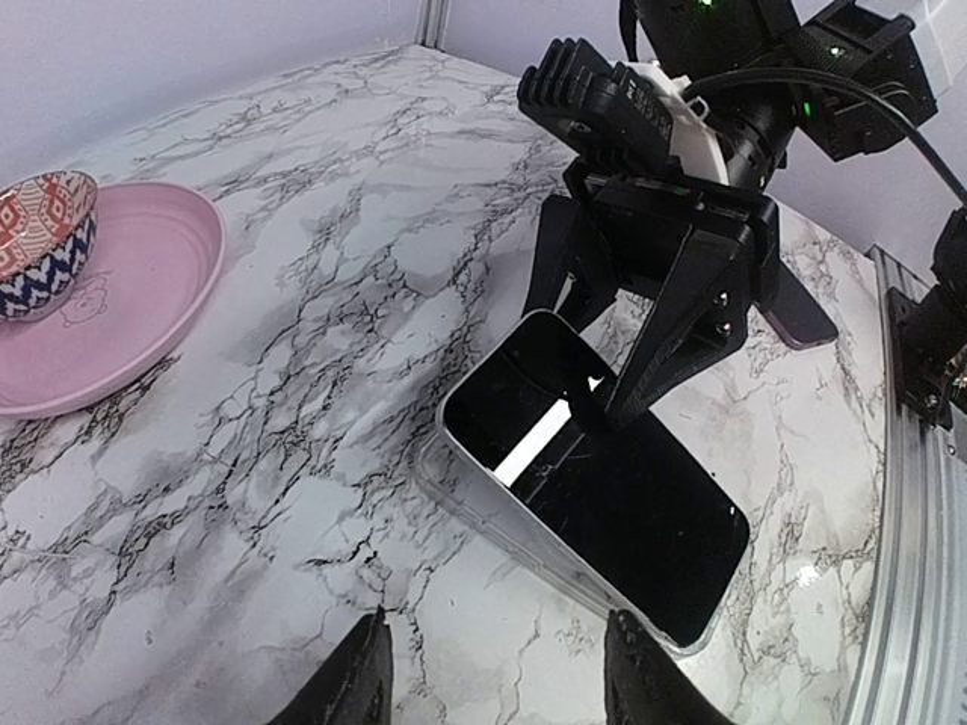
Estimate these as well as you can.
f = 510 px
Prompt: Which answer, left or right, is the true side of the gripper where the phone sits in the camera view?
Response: right

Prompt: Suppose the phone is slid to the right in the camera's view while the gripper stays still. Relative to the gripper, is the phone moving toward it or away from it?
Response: away from it

